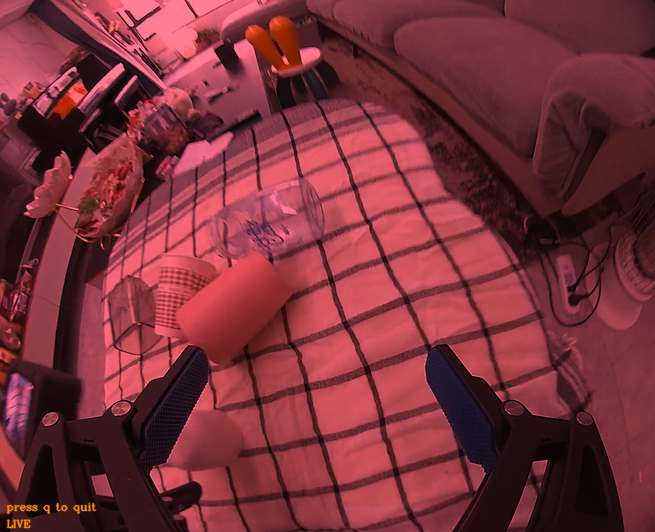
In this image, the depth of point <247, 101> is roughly 0.72 m.
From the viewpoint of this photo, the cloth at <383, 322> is 0.26 m away.
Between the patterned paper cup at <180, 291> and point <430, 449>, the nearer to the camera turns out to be point <430, 449>.
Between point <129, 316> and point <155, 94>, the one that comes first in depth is point <129, 316>.
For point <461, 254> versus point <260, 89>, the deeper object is point <260, 89>.
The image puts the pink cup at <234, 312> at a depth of 0.25 m.
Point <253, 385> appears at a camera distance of 0.27 m.
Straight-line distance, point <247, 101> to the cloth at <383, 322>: 0.76 m.
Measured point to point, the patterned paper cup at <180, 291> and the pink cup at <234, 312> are 0.09 m apart.
